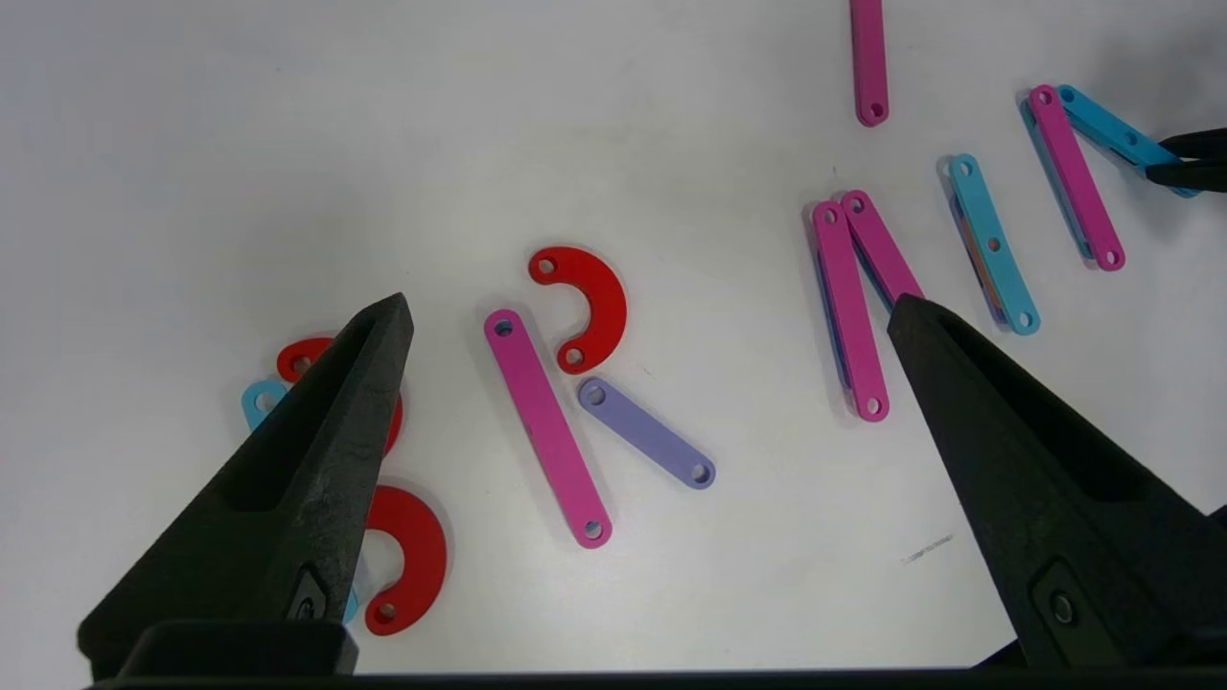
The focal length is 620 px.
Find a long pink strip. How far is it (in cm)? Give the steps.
Position in the image: (832, 236)
Edges: (824, 202), (874, 421)
Size in the image = sqrt((874 - 824)^2 + (421 - 202)^2) = 225 px
Physical size ≈ 12.9 cm
Depth = focal length * physical size / size in the image = 620 * 12.9 / 225 = 35.5 cm
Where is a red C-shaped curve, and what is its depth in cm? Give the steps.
Position in the image: (403, 516)
Edges: (405, 628), (407, 492)
Size in the image = sqrt((407 - 405)^2 + (628 - 492)^2) = 136 px
Physical size ≈ 6.5 cm
Depth = focal length * physical size / size in the image = 620 * 6.5 / 136 = 29.6 cm
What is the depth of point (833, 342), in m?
0.36
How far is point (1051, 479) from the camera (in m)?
0.08
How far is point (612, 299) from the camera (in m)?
0.34
